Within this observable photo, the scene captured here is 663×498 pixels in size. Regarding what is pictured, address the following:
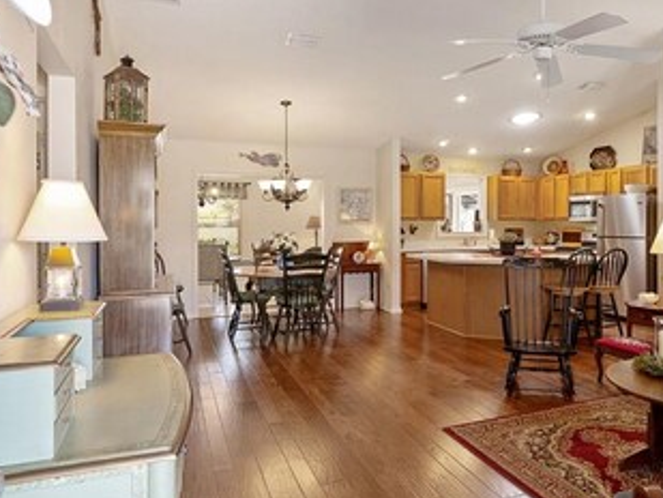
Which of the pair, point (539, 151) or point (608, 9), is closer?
point (608, 9)

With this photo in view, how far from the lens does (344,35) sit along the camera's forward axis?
4.66 metres

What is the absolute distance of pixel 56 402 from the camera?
125 centimetres

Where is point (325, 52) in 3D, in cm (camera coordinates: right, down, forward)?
(-2, -190, 502)

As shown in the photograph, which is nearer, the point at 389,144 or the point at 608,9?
the point at 608,9

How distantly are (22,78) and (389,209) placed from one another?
7.05 m

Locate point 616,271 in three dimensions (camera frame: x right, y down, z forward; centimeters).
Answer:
(318, 25, 535)

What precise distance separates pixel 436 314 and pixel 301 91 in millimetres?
3167

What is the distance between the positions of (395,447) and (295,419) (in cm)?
81

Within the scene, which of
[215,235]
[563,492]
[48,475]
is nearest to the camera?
[48,475]

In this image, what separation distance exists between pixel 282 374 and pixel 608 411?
8.74 feet

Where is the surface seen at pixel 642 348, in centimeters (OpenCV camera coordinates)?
(200, 64, 308)

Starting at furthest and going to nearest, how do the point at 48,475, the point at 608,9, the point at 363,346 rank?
the point at 363,346 → the point at 608,9 → the point at 48,475

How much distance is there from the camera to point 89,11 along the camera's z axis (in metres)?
3.39

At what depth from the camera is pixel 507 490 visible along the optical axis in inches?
97.2

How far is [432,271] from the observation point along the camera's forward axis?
6.60 metres

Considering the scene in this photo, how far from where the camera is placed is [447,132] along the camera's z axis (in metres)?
7.37

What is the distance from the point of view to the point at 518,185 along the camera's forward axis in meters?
8.37

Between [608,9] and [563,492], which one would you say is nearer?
[563,492]

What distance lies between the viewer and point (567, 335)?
377cm

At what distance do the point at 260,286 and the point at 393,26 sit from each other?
3285 millimetres

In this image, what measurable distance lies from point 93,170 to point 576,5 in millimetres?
3659

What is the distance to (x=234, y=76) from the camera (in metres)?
5.53
